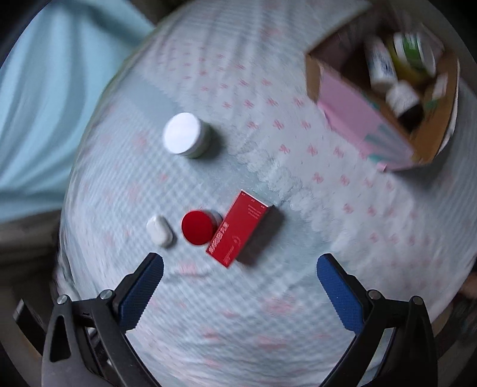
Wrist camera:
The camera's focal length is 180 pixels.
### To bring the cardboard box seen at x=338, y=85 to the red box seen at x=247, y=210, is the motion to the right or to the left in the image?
left

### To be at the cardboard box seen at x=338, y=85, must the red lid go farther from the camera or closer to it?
closer

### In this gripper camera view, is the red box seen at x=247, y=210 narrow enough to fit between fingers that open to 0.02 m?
no

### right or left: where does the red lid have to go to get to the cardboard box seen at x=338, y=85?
right

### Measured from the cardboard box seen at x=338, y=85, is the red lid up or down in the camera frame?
down

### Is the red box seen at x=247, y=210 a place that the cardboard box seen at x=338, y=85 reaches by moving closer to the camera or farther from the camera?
farther

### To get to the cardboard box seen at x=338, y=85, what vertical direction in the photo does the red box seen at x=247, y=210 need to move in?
up

